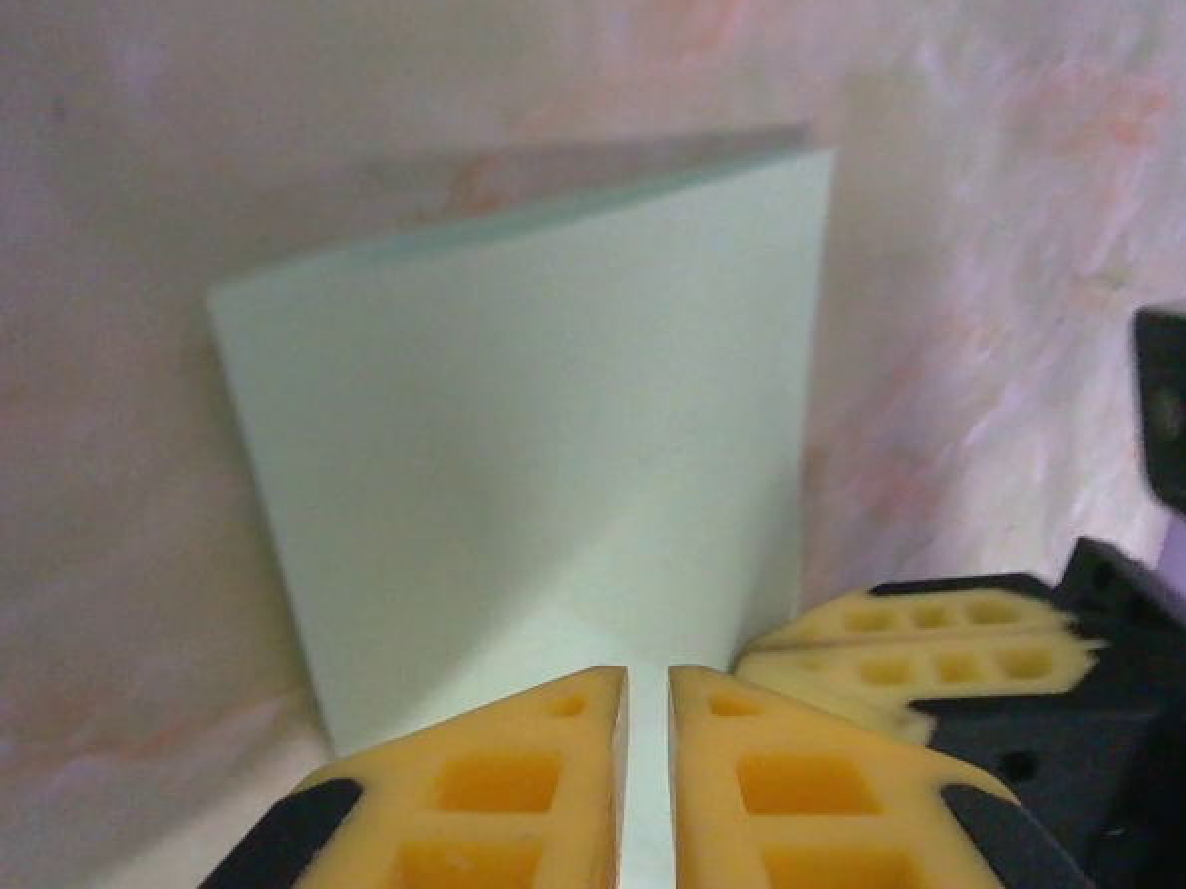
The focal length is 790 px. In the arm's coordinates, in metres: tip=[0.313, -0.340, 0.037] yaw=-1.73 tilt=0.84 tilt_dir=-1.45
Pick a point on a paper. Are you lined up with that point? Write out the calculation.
Paper: at (525, 419)
Going straight down, the gripper lands at: (530, 586)
Offset right in the picture ≈ 0.000 m
Offset up in the picture ≈ 0.025 m
Picture right, in the arm's axes = (cos(yaw), sin(yaw)) = (cos(-1.73), sin(-1.73)) = (-0.159, -0.987)
Picture up, in the arm's axes = (-sin(yaw), cos(yaw)) = (0.987, -0.159)
Move = offset right · picture right + offset up · picture up = 0.000 · (-0.159, -0.987) + 0.025 · (0.987, -0.159) = (0.025, -0.004) m
Goal = tip + move = (0.313, -0.340) + (0.025, -0.004) = (0.338, -0.344) m
Distance to move = √(0.025² + (-0.004)²) = 0.025 m
Lined up (within 0.02 m)? 0.025 ≥ 0.02, so no
